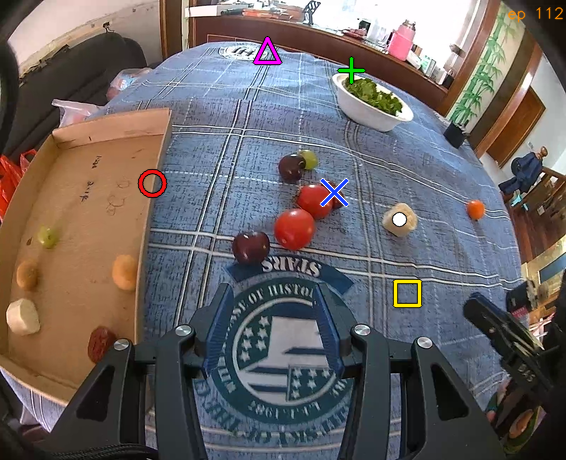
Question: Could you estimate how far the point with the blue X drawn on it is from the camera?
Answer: I'd estimate 20.2 centimetres.

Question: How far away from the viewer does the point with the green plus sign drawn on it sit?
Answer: Around 44.5 centimetres.

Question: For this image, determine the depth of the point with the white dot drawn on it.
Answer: Maybe 19.3 centimetres.

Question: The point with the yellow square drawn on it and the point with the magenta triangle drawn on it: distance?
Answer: 62.3 centimetres

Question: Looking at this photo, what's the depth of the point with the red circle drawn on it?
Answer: The depth is 15.7 centimetres.

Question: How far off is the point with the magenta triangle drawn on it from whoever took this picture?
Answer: 43.7 centimetres from the camera.

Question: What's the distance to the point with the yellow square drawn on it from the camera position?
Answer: I'd say 18.0 centimetres.

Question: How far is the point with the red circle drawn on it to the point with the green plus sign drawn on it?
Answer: Straight line: 58.1 centimetres.

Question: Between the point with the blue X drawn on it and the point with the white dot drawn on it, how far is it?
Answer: Estimated: 7.4 centimetres.

